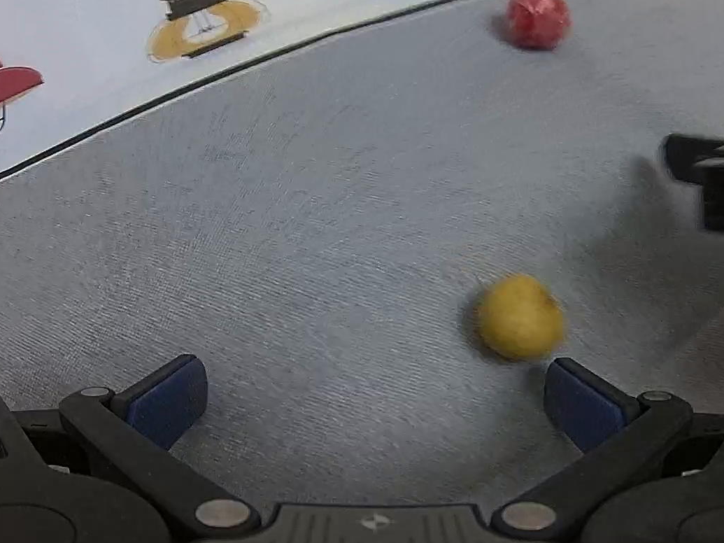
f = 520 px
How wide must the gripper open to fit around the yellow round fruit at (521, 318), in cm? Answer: 2.6 cm.
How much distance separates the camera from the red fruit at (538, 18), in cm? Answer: 22.4 cm.
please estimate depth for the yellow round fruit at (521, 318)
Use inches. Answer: 5.6 in.
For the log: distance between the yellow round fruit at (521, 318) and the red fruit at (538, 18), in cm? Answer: 15.5 cm.
